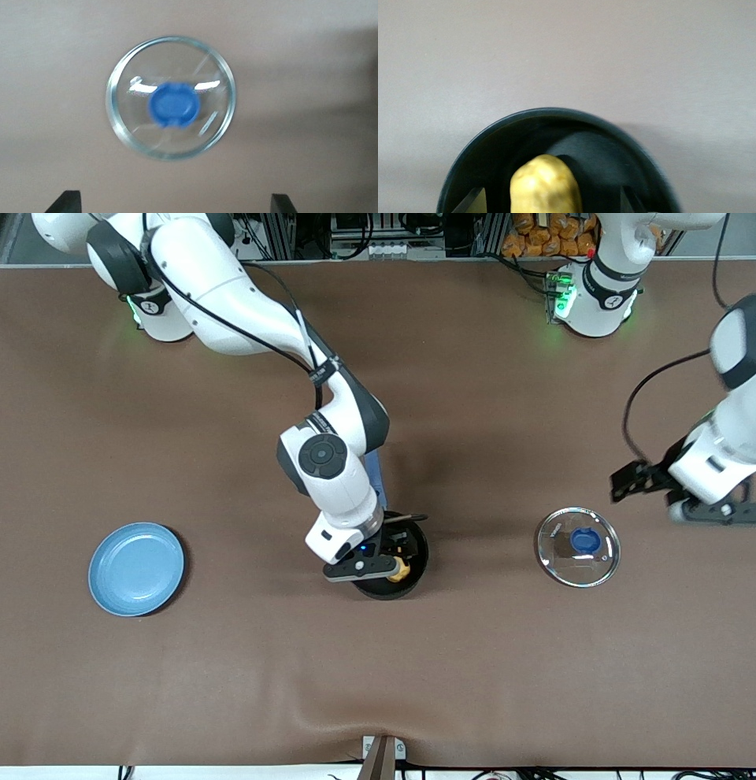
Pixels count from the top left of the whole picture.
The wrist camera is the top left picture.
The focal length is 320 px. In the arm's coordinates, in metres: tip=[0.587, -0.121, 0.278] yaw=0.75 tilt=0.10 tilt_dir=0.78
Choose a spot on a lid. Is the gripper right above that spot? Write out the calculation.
Lid: pixel (171, 98)
Where the gripper would land: (170, 124)
Gap right in the image ≈ 0.003 m
Gap up in the image ≈ 0.033 m
Image right, in the arm's axes = (cos(yaw), sin(yaw)) = (cos(0.75), sin(0.75)) = (0.732, 0.682)
Image up, in the arm's axes = (-sin(yaw), cos(yaw)) = (-0.682, 0.732)
Move = gap right · image right + gap up · image up = 0.003 · (0.732, 0.682) + 0.033 · (-0.682, 0.732) = (-0.020, 0.026) m
Goal = tip + move = (0.587, -0.121) + (-0.020, 0.026) = (0.567, -0.095) m
Length of the move = √((-0.020)² + 0.026²) = 0.033 m
Lined up (within 0.02 m)? 0.033 ≥ 0.02, so no
